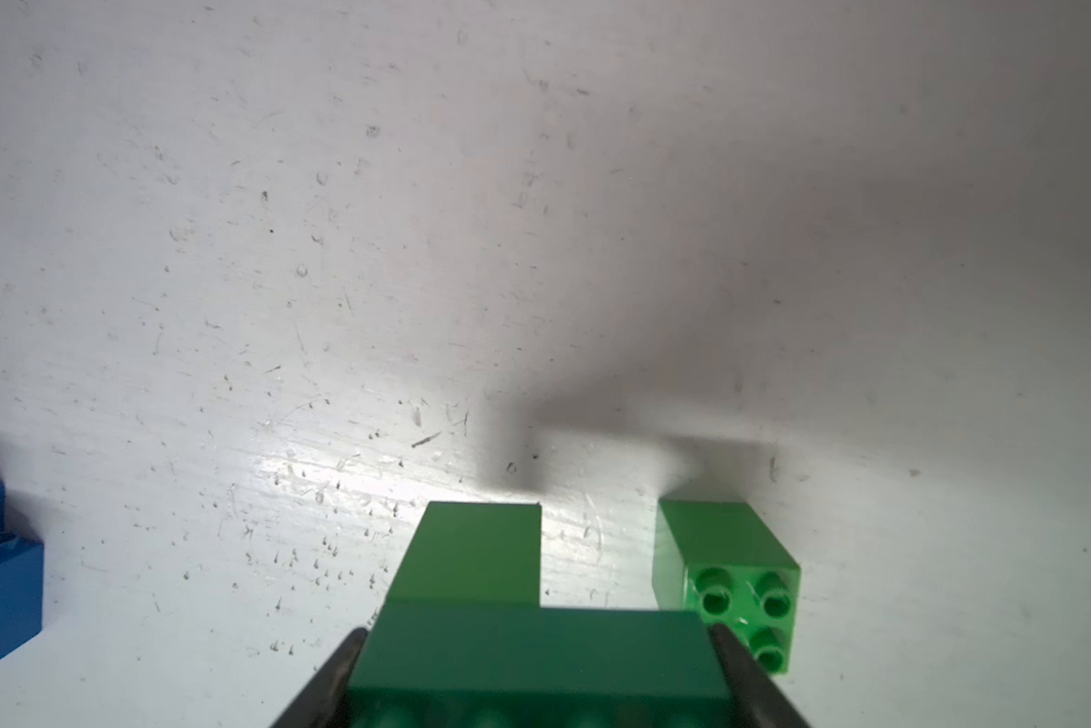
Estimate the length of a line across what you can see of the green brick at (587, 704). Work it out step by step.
True span ≈ 5.7 cm
Opposite edges: (351, 704), (730, 704)
Span in pixels = 730 - 351 = 379 px
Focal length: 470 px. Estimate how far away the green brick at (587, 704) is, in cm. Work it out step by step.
Distance from the camera = focal length · true span / span in pixels = 470 · 5.7 / 379 = 7.1 cm
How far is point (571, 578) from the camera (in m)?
0.174
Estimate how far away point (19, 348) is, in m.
0.164
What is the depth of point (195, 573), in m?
0.179
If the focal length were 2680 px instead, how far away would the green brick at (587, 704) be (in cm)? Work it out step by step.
Distance from the camera = focal length · true span / span in pixels = 2680 · 5.7 / 379 = 40.3 cm
